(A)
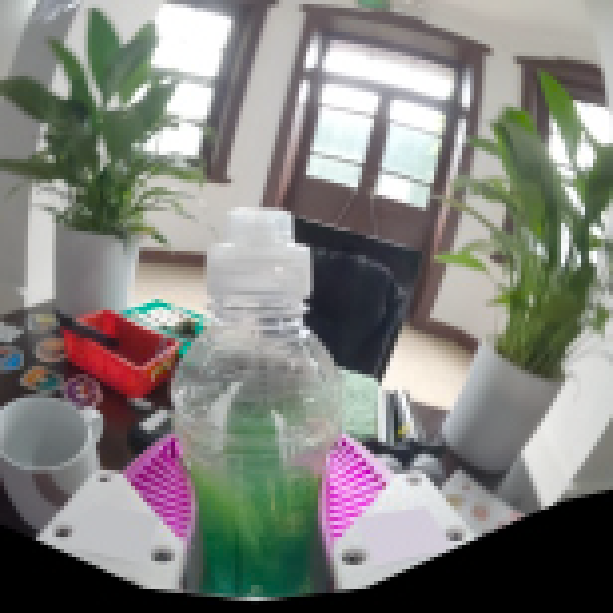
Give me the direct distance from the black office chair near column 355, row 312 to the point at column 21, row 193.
approximately 121.2 cm

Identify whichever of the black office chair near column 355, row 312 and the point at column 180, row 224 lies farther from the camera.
the point at column 180, row 224

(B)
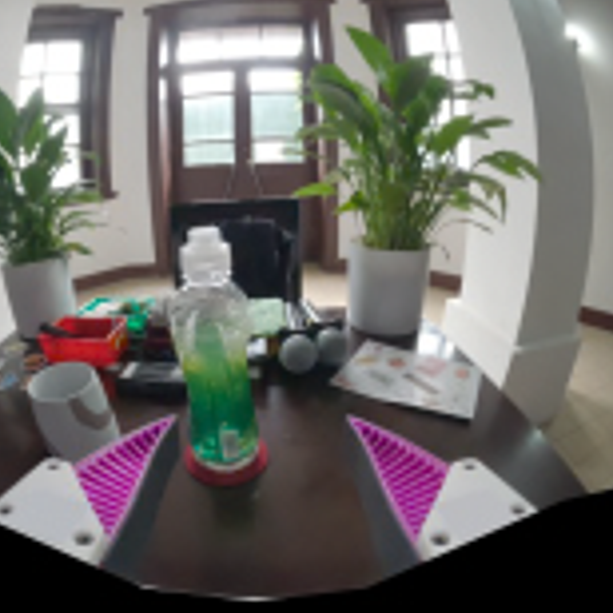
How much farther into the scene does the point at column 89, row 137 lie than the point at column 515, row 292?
approximately 172.7 cm

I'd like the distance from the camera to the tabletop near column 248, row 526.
approximately 26.0 cm

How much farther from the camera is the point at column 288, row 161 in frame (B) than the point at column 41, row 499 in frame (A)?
334.7 cm

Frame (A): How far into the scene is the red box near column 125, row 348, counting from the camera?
approximately 45.8 cm

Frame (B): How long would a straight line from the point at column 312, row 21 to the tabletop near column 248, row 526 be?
approximately 409.1 cm

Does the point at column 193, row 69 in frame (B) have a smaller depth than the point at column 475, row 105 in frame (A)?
no

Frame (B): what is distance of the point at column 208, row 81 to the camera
approximately 305.2 cm

